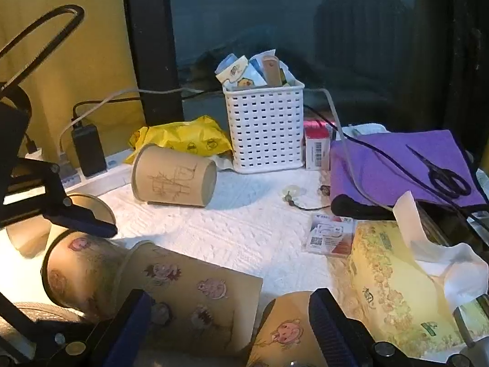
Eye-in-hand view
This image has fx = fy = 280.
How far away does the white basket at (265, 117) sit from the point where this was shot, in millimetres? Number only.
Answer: 333
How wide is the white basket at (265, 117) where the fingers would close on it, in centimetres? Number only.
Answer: 9
